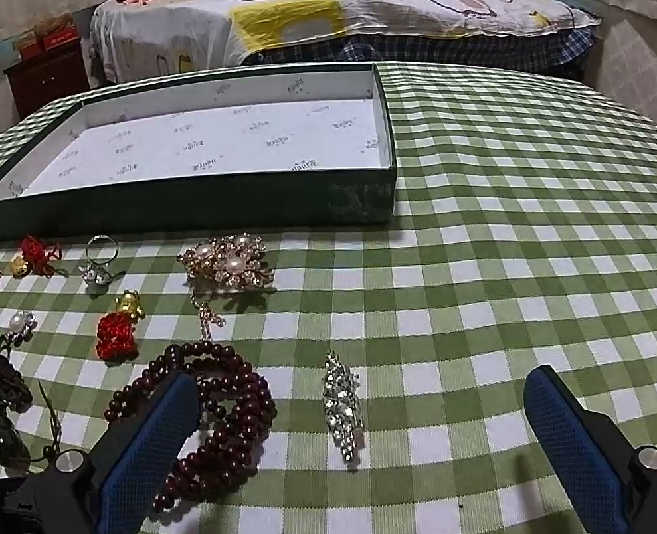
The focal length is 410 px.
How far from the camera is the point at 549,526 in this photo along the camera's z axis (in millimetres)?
102

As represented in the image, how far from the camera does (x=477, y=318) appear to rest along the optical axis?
174 millimetres

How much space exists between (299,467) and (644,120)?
529mm

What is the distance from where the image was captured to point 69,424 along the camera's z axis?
0.14 m

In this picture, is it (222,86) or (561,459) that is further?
(222,86)

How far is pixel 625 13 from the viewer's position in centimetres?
103.4

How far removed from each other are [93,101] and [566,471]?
1.661 feet

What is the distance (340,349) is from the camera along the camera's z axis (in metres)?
0.17

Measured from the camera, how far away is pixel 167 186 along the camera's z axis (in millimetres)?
210

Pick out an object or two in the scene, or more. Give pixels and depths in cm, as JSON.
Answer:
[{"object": "red charm", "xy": [117, 333], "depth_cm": 16.6}, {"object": "pearl brooch", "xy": [229, 263], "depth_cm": 18.5}, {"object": "crystal brooch", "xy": [343, 404], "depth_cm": 14.7}]

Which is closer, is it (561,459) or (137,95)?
(561,459)

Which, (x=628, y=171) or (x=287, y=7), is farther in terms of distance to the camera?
(x=287, y=7)

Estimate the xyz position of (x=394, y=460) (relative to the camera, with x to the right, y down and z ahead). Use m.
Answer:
(0.022, 0.068, 0.130)

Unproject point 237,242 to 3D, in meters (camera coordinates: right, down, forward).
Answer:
(-0.046, -0.012, 0.203)

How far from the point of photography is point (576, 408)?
0.272ft

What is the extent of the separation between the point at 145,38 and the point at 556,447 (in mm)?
1246

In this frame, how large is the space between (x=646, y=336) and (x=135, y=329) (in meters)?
0.25

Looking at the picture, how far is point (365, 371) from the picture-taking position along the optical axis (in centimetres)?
15.9
